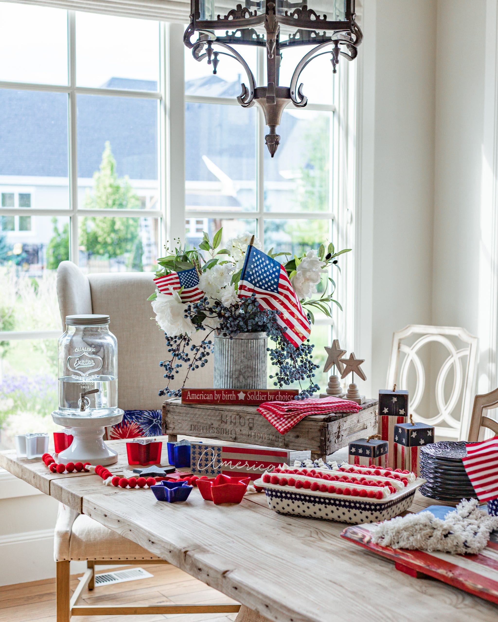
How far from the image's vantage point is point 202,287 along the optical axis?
4.99ft

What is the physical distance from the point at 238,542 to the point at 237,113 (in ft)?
7.74

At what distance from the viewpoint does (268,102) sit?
142cm

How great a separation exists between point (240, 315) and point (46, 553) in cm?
166

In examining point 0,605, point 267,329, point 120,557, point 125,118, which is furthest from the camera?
point 125,118

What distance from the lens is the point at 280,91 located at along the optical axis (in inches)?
55.7

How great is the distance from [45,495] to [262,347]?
1540mm

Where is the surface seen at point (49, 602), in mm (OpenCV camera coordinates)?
(-723, 1056, 2436)

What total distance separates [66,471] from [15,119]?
5.66 feet

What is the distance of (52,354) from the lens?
2.75m

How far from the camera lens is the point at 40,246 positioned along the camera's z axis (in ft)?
8.93

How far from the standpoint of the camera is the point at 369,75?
10.1 ft

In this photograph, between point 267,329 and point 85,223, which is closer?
point 267,329

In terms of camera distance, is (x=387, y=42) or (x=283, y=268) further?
(x=387, y=42)

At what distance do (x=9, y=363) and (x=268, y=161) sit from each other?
4.74 feet

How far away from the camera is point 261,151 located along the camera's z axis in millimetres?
3064

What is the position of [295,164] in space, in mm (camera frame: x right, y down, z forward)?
(218, -688, 3148)

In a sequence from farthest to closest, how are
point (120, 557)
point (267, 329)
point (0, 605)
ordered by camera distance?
point (0, 605), point (120, 557), point (267, 329)

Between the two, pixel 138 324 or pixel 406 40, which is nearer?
pixel 138 324

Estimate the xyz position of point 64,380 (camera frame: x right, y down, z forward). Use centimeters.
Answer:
(-43, 16, 156)

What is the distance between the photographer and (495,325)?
9.36 ft

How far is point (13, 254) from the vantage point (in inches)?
106

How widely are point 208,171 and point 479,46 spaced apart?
4.26ft
